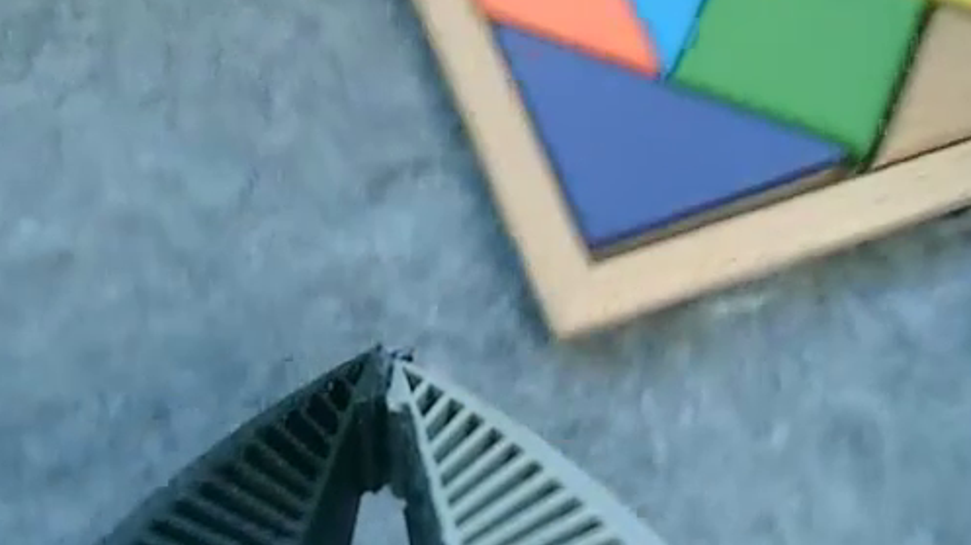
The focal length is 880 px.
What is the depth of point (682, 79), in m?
0.157
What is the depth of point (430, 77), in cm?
17.2
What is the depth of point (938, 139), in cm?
15.2
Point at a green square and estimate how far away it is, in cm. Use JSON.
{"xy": [802, 40], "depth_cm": 15.8}
